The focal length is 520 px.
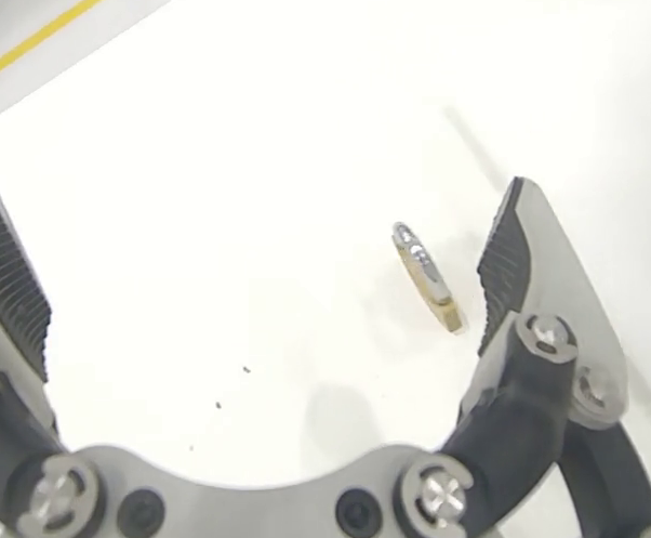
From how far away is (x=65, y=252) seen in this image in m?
0.360

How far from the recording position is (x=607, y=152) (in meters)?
0.273

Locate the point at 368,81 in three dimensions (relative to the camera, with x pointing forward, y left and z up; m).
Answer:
(0.331, -0.030, 0.122)

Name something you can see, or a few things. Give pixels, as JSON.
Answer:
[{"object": "padlock", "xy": [425, 277]}]

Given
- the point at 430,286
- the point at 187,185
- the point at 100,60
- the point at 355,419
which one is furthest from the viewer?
the point at 100,60

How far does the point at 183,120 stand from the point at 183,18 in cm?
11.7

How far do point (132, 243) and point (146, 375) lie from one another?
0.293ft

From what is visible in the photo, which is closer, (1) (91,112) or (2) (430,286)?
(2) (430,286)

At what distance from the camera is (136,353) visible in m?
0.317

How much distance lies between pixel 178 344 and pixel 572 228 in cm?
22.0

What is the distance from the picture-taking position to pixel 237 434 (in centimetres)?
28.4

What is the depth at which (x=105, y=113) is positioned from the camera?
0.399 m

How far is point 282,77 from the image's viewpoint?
354 millimetres

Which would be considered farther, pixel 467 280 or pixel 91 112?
pixel 91 112

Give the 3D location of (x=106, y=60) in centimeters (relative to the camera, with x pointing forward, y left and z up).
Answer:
(42.6, 19.8, 18.6)

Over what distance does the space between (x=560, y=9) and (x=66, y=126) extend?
0.386 m

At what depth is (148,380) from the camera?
1.010 feet

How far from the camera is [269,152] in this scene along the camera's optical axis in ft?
1.104
